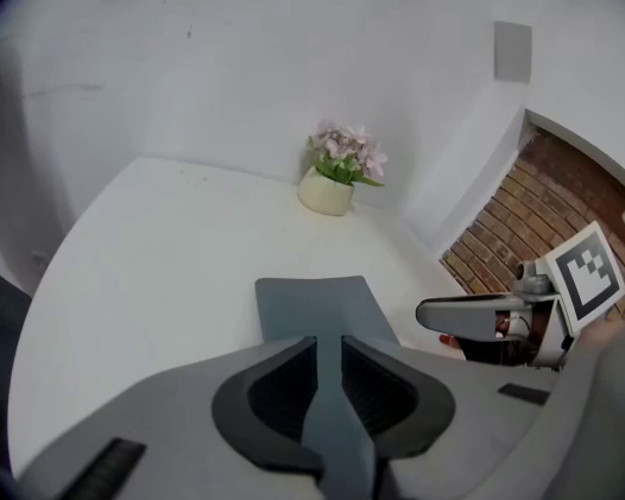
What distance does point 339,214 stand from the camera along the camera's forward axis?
1.397 ft

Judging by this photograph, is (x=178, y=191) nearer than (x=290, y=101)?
Yes

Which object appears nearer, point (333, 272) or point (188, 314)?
point (188, 314)

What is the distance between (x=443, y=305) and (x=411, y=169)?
23.91 inches

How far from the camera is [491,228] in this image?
0.563 meters

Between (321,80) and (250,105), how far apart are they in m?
0.170

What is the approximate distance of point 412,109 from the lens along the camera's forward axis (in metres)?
0.407

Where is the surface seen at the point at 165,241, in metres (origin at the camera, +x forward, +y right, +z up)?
(0.192, -0.182, 0.009)

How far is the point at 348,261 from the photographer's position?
31.0cm

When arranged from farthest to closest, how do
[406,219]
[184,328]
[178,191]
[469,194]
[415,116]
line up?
[406,219] → [469,194] → [415,116] → [178,191] → [184,328]

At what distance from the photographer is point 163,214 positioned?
0.219m

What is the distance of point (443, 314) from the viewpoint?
135 mm

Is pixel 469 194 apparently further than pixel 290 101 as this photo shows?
Yes

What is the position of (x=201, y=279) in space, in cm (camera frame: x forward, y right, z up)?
(18.1, -12.1, -3.3)

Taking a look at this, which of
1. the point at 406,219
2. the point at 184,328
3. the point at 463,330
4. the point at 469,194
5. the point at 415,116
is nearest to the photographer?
the point at 463,330

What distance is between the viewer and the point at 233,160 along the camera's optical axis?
38.9cm

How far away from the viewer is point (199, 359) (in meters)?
0.126

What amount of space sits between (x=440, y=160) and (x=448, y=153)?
0.157 ft

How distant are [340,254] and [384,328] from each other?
0.146 meters

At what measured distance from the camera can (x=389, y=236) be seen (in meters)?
0.473

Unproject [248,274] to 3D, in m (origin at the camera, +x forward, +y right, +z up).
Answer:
(0.212, -0.077, -0.030)

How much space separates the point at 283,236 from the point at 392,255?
26.0 cm

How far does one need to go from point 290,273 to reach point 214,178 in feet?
0.883
